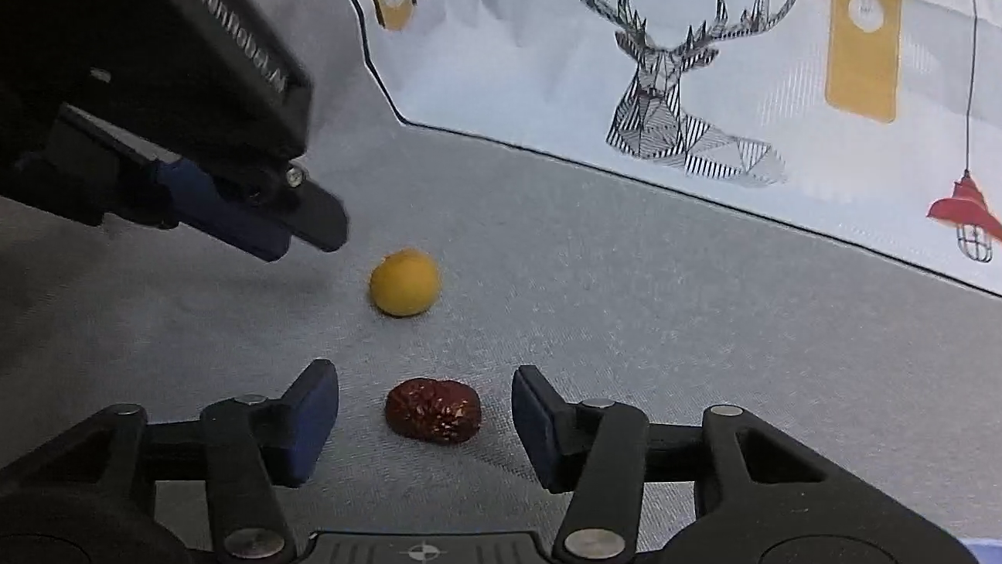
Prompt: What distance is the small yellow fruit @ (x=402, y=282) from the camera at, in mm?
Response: about 234 millimetres

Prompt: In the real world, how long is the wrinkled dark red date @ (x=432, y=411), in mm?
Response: about 33 millimetres

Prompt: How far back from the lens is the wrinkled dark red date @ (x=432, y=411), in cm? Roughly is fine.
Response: about 19 centimetres

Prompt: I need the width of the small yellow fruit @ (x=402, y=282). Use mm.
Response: about 30 millimetres

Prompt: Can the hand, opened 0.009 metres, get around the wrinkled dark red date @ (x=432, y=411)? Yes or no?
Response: no

